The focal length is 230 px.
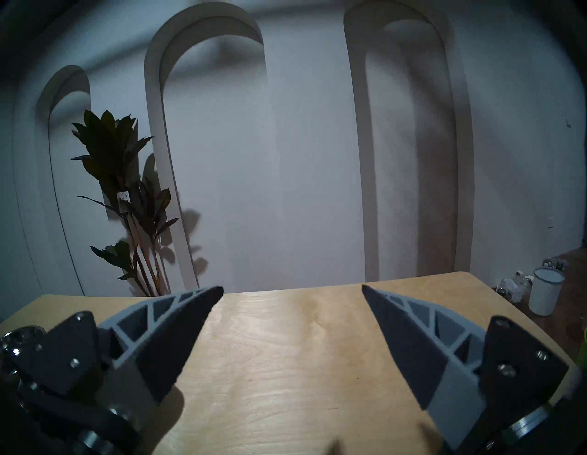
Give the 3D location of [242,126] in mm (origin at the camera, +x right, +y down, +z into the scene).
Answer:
(-332, -691, 1496)

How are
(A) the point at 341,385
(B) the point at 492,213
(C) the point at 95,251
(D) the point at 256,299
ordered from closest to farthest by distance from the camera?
(A) the point at 341,385 < (D) the point at 256,299 < (C) the point at 95,251 < (B) the point at 492,213

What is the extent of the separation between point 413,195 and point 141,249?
6.342ft

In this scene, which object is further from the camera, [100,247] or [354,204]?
[100,247]

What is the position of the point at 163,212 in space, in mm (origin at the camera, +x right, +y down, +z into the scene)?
(-857, -96, 1453)

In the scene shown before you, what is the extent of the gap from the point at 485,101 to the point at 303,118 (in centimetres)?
125.2

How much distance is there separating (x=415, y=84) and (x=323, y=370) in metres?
1.836

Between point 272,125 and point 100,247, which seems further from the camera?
point 100,247

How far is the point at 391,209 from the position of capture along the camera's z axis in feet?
5.228

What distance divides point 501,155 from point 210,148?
2049 millimetres

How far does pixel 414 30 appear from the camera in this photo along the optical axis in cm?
131.0

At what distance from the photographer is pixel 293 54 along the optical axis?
1.222m

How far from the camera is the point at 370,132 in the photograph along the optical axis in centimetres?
149.0

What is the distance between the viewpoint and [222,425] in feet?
0.669

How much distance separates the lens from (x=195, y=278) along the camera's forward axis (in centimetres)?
175.9

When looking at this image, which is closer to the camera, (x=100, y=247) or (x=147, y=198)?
(x=147, y=198)

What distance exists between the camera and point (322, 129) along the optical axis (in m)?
1.317

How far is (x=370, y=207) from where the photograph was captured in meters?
1.599

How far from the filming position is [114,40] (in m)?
1.183

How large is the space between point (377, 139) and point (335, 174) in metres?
0.447

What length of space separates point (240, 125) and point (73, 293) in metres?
2.368

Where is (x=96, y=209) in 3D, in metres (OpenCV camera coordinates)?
(-1.619, -0.145, 1.647)

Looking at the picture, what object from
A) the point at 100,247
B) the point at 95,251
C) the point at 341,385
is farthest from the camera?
the point at 100,247
